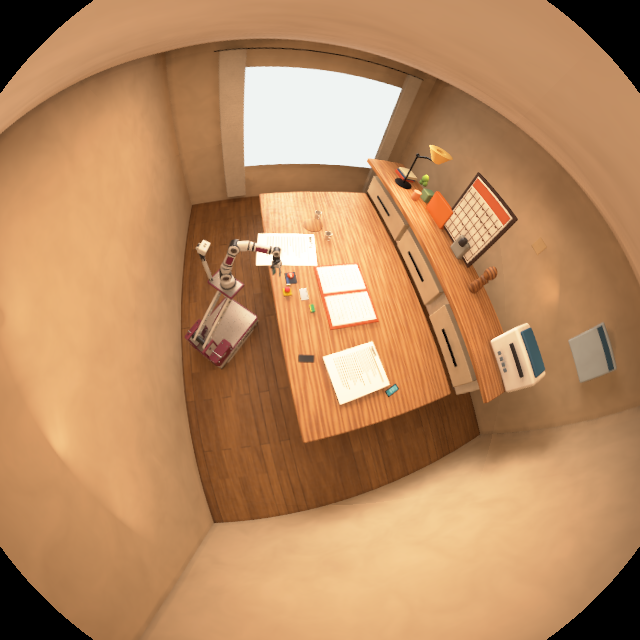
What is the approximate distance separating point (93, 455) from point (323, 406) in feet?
6.103

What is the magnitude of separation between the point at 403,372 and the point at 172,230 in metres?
3.479

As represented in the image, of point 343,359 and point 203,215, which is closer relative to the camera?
point 343,359

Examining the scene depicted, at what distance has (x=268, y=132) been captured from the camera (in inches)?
109.58

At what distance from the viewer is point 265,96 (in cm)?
219.2

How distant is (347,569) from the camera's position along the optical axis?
97.0cm

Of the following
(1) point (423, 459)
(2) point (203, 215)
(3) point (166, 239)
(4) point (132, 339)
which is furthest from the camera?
(2) point (203, 215)

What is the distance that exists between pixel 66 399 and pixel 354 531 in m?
2.363

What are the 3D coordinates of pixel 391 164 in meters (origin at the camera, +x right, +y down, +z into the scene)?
(1.113, -2.421, 3.011)

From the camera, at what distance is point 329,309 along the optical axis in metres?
2.434

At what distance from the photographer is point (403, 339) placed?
2481 mm

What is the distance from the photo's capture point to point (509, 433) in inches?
91.65

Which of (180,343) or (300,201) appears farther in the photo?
(300,201)

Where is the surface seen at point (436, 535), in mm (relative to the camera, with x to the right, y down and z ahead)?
(865, 1600, 1075)

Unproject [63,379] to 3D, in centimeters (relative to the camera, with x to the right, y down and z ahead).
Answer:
(-130.2, 30.2, 65.6)

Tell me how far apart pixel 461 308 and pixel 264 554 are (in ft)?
9.673

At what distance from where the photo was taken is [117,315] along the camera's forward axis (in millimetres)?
1322

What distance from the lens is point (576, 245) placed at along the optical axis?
51.16 inches

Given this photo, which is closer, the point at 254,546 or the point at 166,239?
the point at 254,546

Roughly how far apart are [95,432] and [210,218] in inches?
151.78

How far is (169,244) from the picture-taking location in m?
2.597

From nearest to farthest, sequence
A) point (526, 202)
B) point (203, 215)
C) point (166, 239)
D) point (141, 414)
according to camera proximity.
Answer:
point (141, 414) < point (526, 202) < point (166, 239) < point (203, 215)

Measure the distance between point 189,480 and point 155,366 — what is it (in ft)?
4.201
